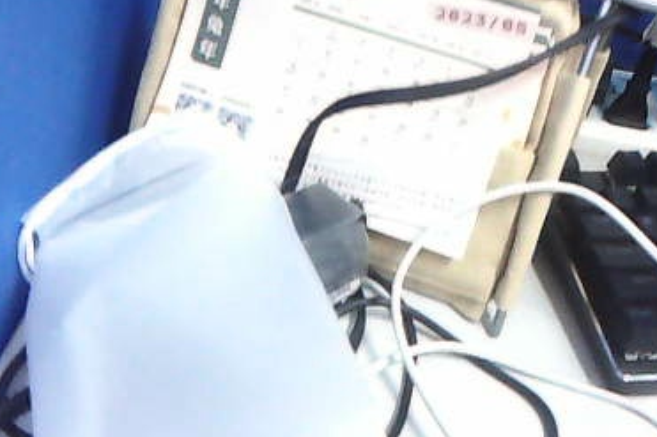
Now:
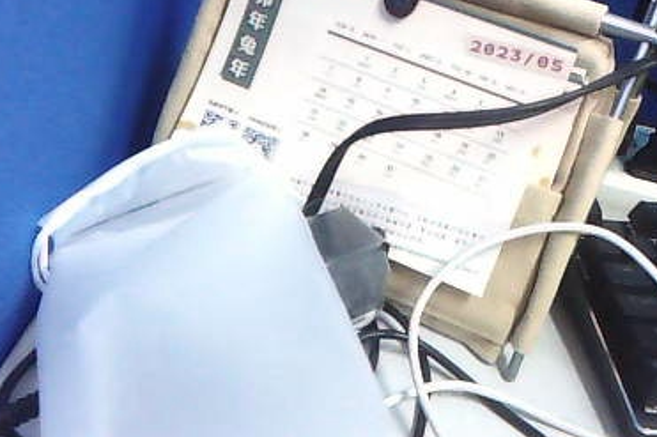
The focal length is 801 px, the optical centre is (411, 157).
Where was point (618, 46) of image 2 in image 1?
[582, 4]
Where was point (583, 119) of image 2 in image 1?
[551, 79]
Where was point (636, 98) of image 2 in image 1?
[604, 53]
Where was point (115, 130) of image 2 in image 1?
[92, 117]
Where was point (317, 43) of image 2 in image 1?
[284, 19]
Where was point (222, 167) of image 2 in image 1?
[198, 151]
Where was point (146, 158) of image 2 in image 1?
[121, 148]
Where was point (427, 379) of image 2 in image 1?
[413, 342]
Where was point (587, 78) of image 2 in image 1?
[552, 39]
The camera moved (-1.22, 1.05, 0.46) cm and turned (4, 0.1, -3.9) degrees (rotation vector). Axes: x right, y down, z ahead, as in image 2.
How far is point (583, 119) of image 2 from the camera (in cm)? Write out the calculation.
Match in image 1: (551, 79)
Lens distortion: small
Without the rotation = (551, 79) rotated by (-4, -0.1, 3.9) degrees = (552, 145)
Shift in x = 552 − 583 = -31 px
Pixels from centre = 552 − 411 = 141 px
Depth = (focal length × move right − pixels from centre × move ahead) ÷ shift = (801 × (-1.22) − 141 × 0.46) ÷ (-31) = (-977.22 − 64.86) ÷ (-31) = -1042.08 ÷ (-31) = 33.6 cm
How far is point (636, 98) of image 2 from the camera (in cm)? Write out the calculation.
Match in image 1: (604, 53)
Lens distortion: small
Without the rotation = (604, 53) rotated by (-4, -0.1, 3.9) degrees = (606, 123)
Shift in x = 606 − 636 = -30 px
Pixels from centre = 606 − 411 = 195 px
Depth = (focal length × move right − pixels from centre × move ahead) ÷ shift = (801 × (-1.22) − 195 × 0.46) ÷ (-30) = (-977.22 − 89.7) ÷ (-30) = -1066.92 ÷ (-30) = 35.6 cm
